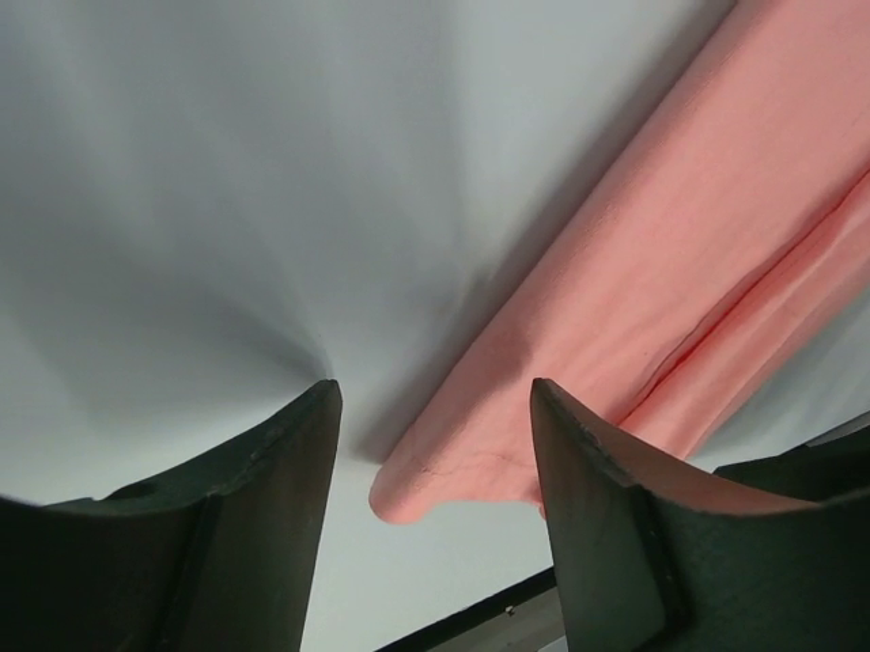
> What direction, left or right, puts the gripper in line with the salmon-pink t-shirt @ (680, 272)?
Right.
> How far away does the salmon-pink t-shirt @ (680, 272) sit from the point where this was shot?
7.4 in.
